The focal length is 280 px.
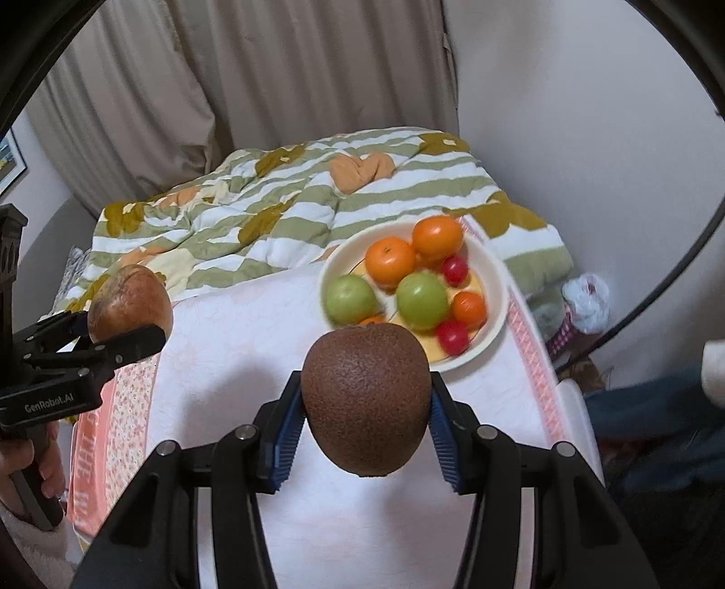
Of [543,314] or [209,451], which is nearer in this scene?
[209,451]

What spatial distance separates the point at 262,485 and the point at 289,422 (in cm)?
2.6

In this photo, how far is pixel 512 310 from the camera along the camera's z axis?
0.896ft

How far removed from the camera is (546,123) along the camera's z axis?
53.1cm

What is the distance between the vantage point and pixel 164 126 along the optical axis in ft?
2.688

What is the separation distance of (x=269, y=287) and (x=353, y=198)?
52.2 centimetres

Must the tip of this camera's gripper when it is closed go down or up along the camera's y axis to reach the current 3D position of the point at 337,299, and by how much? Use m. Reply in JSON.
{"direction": "up", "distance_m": 0.046}

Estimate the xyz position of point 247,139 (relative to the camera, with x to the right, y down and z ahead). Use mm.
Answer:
(-577, -844, 1109)

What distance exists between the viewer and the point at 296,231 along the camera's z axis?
642 millimetres

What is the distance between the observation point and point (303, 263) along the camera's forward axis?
0.633 metres

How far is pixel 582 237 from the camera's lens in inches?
22.46

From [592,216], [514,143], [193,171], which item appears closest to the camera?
[592,216]

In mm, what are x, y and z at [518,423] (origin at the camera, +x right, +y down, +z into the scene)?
(142, 105, 212)

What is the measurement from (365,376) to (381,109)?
56.71 inches

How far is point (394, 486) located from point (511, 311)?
0.213 m

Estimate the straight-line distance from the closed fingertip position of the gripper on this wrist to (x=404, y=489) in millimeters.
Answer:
141

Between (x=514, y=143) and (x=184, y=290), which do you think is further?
(x=514, y=143)

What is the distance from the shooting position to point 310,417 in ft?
0.328

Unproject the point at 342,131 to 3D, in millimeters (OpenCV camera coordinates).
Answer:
(-102, -884, 1178)

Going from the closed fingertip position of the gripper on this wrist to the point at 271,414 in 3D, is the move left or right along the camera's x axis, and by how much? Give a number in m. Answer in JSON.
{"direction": "left", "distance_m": 0.032}

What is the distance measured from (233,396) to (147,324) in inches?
6.43

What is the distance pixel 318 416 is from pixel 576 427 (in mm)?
223

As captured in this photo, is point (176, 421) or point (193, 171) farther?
point (193, 171)

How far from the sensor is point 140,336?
0.125 m

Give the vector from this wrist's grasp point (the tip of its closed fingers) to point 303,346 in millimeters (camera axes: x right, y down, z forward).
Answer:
(-65, 4, 167)

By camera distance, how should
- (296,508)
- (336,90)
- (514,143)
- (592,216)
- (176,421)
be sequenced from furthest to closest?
(336,90) > (514,143) > (592,216) > (176,421) > (296,508)

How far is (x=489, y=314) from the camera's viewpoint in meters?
0.267
